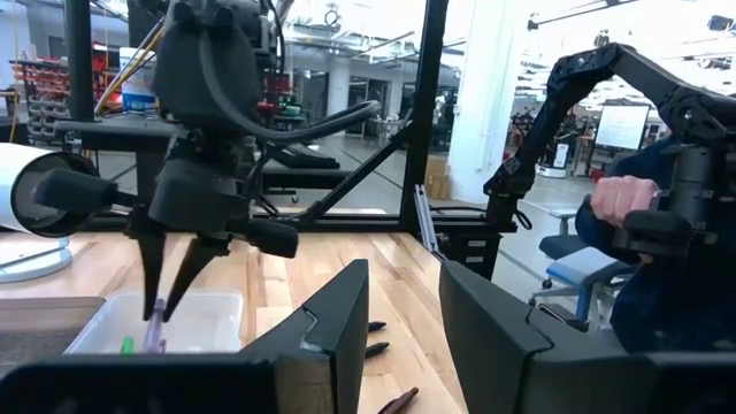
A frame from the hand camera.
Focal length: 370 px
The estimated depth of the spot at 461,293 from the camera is 8.6 centimetres.
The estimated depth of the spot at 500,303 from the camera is 7.7 centimetres.
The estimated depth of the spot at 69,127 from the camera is 44.2 centimetres.
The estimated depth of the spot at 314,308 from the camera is 7.4 centimetres.
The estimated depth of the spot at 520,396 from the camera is 6.1 centimetres.
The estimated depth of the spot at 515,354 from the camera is 6.2 centimetres.
